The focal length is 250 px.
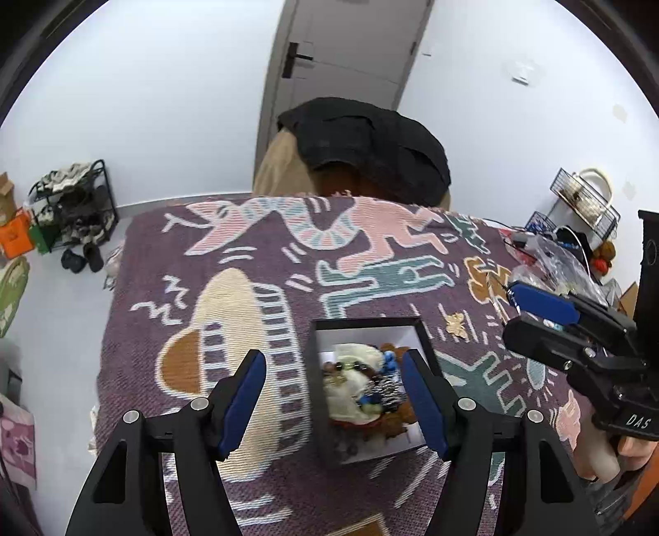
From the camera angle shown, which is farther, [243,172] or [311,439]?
[243,172]

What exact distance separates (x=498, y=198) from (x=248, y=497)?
1249 millimetres

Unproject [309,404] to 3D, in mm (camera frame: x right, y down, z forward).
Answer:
(-20, 105, 210)

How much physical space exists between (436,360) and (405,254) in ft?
0.740

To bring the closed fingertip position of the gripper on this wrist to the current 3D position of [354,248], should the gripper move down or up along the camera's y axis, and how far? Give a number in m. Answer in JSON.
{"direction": "up", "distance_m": 0.091}

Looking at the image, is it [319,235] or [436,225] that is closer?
[319,235]

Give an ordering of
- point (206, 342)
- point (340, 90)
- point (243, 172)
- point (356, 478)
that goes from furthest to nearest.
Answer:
point (243, 172) > point (340, 90) > point (206, 342) > point (356, 478)

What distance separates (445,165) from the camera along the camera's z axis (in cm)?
62.4

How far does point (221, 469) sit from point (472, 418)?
19.0 cm

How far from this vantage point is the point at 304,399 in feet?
0.696

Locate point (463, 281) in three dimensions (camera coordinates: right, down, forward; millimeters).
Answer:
(220, -9, 386)

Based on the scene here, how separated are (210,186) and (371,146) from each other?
51.49 inches

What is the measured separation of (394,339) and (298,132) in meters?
0.478

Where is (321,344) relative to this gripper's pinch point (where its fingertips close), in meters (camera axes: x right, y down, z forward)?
(-0.008, 0.013, 0.076)

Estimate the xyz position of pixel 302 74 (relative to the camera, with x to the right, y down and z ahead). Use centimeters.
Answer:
(-17.0, -121.6, 107.0)

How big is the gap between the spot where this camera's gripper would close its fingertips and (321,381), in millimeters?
58

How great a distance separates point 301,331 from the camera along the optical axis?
26.0 cm

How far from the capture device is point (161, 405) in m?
0.168

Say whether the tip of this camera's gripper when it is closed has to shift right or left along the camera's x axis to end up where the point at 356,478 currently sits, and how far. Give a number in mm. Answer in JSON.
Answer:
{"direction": "right", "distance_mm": 21}

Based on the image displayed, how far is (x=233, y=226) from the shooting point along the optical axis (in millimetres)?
337

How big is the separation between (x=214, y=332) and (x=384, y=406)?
0.173m

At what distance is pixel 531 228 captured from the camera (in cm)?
65.8

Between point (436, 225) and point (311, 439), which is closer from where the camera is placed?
point (311, 439)

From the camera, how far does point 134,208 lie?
129.0 cm

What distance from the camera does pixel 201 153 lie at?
1251 mm

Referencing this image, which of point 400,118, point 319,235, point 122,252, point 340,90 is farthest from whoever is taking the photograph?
point 340,90

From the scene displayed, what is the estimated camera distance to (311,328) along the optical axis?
20.0cm
